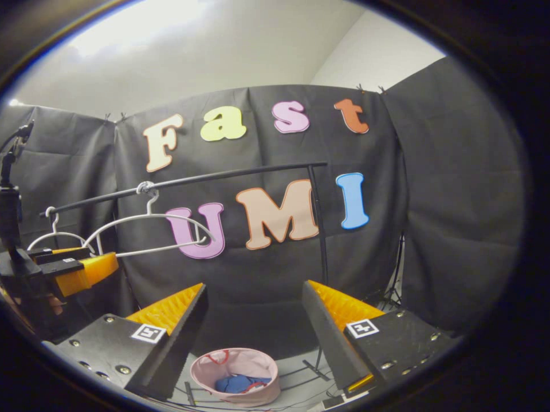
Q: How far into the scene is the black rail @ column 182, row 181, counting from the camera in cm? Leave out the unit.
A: 43.0
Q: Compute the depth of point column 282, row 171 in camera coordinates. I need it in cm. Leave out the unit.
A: 84.7
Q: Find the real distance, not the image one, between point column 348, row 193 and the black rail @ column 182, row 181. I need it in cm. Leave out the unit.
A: 73.2
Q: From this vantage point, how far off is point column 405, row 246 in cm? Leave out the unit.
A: 86.9
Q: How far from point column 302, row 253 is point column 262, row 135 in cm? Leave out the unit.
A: 69.1
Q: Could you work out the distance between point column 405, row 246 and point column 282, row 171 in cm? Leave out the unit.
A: 88.9
